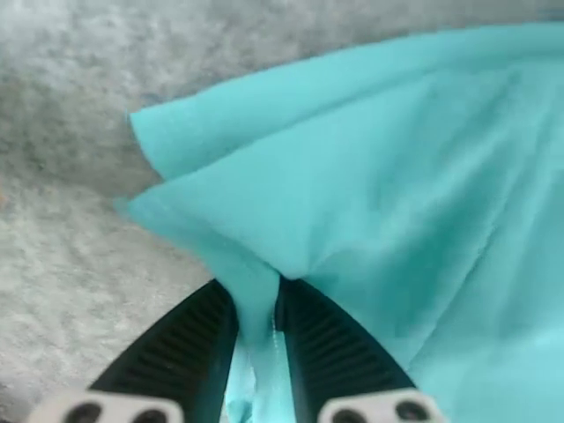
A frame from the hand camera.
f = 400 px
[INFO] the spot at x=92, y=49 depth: 8.7 cm
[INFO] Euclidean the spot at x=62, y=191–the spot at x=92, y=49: 4.4 cm
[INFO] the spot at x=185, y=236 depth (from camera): 11.2 cm
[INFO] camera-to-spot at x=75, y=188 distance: 11.1 cm
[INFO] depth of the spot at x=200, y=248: 11.5 cm
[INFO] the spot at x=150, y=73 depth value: 8.9 cm
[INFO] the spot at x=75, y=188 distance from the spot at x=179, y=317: 4.7 cm
